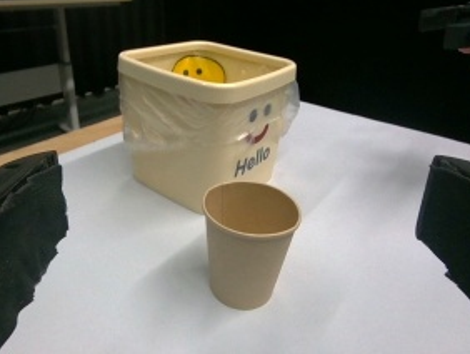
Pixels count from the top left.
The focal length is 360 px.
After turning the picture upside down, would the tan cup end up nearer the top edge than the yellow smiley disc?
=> Yes
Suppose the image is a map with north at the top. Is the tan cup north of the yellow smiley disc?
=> No
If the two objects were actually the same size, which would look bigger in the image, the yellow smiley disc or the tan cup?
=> The tan cup
